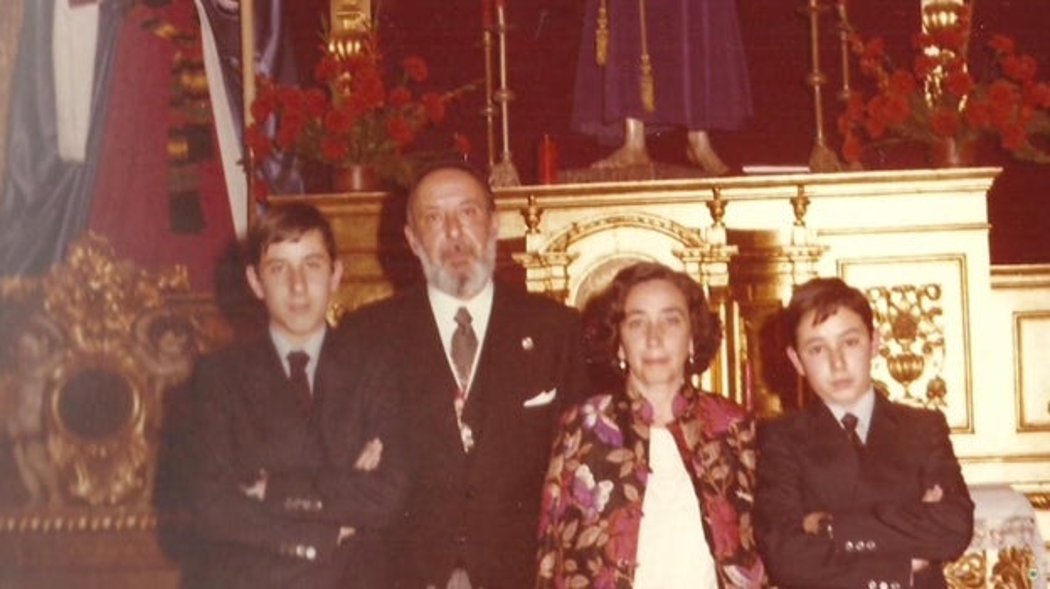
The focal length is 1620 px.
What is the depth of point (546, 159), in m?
5.672
